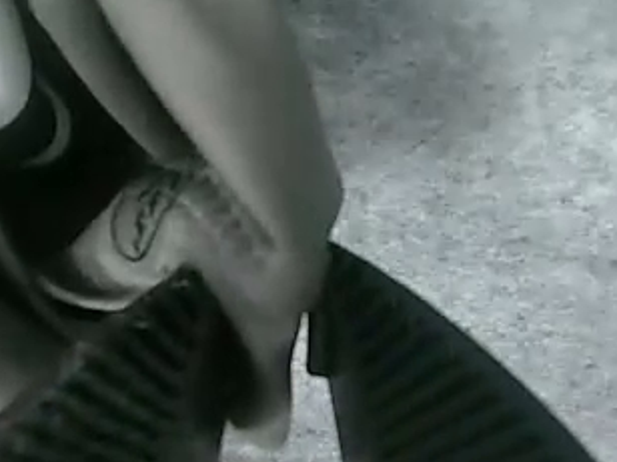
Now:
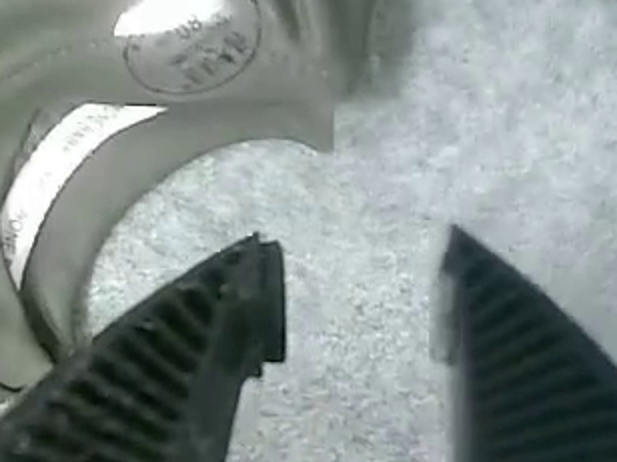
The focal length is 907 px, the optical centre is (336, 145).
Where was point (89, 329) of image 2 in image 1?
hidden
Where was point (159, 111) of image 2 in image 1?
moved
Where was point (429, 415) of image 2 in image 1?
hidden
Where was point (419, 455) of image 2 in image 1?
out of view
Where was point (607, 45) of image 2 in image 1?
out of view
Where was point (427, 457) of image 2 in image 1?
out of view
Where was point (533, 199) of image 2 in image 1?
out of view
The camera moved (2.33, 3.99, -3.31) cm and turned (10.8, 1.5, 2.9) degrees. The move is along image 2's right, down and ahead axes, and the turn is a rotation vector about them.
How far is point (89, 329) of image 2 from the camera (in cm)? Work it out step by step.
Same point in image 1: hidden, so can't triangulate
Depth ≈ 24.9 cm
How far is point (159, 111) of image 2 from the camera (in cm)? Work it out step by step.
Same point in image 1: it moved, so can't triangulate
Depth ≈ 21.5 cm
